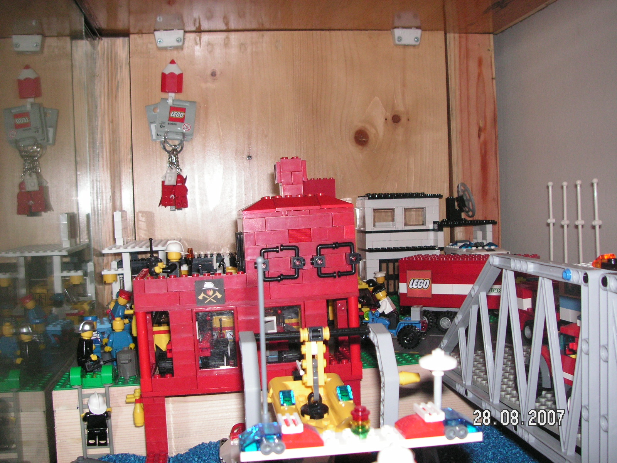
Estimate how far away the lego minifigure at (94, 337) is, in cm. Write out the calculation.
Edges: (86, 315), (99, 357)
Actual span ≈ 3.8 cm
Apparent span = √((99 - 86)² + (357 - 315)²) = 44 px
Focal length ≈ 680 px
Depth = focal length × actual span / apparent span = 680 × 3.8 / 44 = 58.7 cm
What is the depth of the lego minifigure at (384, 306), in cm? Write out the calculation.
Edges: (374, 286), (396, 327)
Actual span ≈ 4.3 cm
Apparent span = √((396 - 374)² + (327 - 286)²) = 47 px
Depth = focal length × actual span / apparent span = 680 × 4.3 / 47 = 62.2 cm
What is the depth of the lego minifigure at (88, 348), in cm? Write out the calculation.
Edges: (83, 321), (90, 371)
Actual span ≈ 4.1 cm
Apparent span = √((90 - 83)² + (371 - 321)²) = 50 px
Depth = focal length × actual span / apparent span = 680 × 4.1 / 50 = 55.8 cm
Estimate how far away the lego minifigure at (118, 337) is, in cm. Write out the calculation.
Edges: (101, 356), (133, 341)
Actual span ≈ 3.0 cm
Apparent span = √((133 - 101)² + (356 - 341)²) = 35 px
Depth = focal length × actual span / apparent span = 680 × 3.0 / 35 = 58.3 cm
